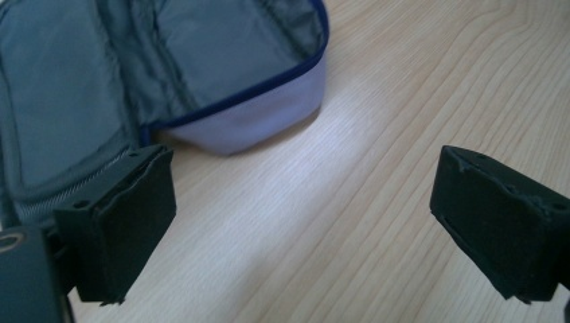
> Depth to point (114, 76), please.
Roughly 0.202 metres.
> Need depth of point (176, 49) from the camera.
Roughly 0.211 metres.
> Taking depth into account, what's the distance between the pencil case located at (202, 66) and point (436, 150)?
Roughly 0.170 metres.
